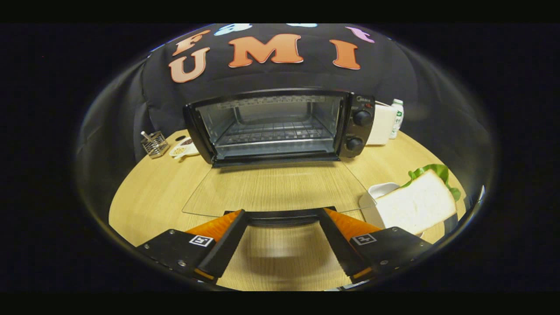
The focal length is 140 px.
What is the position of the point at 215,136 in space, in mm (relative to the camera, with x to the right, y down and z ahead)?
(-157, -70, 300)

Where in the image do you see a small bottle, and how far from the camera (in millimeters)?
(399, 116), 355 millimeters

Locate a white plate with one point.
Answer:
(369, 210)

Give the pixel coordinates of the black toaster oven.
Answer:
(280, 124)

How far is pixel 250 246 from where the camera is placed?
0.584 feet

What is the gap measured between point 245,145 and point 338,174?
231 mm

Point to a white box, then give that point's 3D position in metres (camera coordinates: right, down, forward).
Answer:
(381, 124), at (0.277, -0.125, 0.323)

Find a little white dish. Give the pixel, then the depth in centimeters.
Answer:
(183, 148), 43.0 centimeters

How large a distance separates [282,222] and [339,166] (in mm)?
207

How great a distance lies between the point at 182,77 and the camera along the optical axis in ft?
1.702

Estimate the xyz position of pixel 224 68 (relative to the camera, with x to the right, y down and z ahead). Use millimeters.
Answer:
(-303, -556, 527)

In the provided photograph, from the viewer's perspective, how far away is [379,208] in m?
0.161

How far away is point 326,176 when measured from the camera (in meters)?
0.296

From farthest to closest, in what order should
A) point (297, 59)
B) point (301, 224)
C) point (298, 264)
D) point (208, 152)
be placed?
point (297, 59), point (208, 152), point (301, 224), point (298, 264)

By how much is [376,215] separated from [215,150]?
13.52 inches

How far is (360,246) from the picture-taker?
64 millimetres

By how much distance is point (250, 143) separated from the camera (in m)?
0.332

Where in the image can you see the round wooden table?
(149,192)

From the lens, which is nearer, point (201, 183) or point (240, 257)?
point (240, 257)

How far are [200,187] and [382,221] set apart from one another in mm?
361

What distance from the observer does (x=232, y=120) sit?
1.310 feet

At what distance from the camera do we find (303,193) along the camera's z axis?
0.861 feet
